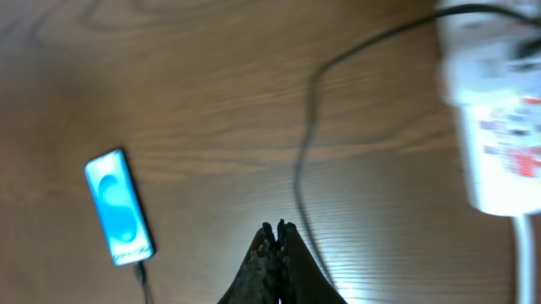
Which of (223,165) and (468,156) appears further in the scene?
(223,165)

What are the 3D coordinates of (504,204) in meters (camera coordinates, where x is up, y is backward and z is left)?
(-0.048, -0.240, -0.208)

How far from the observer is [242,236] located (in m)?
0.341

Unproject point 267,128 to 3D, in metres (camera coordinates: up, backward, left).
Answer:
(0.026, -0.323, 0.000)

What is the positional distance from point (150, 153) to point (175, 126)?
5.5 cm

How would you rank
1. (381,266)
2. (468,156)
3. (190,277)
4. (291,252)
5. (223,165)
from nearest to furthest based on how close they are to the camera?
1. (291,252)
2. (468,156)
3. (381,266)
4. (223,165)
5. (190,277)

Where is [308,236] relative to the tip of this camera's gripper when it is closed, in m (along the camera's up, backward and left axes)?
(-0.064, -0.222, -0.047)

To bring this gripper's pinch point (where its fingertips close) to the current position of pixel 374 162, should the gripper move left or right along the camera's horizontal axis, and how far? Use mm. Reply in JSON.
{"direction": "right", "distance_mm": 113}

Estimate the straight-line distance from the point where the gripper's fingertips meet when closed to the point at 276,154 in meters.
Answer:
0.229

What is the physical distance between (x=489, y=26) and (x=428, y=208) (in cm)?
17.2

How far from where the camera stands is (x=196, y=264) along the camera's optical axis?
0.363 metres

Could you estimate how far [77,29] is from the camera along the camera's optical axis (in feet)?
1.299

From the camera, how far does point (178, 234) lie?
368 mm

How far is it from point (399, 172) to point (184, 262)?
292 mm

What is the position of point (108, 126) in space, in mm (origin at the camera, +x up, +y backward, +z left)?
(35, -390, 228)

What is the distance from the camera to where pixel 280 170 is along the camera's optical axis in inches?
12.65

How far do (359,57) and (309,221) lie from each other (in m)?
0.188

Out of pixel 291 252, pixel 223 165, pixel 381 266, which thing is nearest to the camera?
pixel 291 252

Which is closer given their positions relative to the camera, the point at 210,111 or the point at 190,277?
the point at 210,111

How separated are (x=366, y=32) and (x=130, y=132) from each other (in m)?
0.324

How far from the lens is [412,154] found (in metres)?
0.280

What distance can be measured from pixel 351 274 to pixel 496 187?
16.5cm

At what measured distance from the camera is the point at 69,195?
0.421 m

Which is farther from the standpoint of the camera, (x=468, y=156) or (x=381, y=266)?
(x=381, y=266)

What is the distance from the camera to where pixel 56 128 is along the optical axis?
1.379ft

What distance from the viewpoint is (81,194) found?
1.357 ft

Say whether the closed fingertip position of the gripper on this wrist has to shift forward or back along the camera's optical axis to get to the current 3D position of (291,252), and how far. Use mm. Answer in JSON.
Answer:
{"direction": "back", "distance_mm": 19}
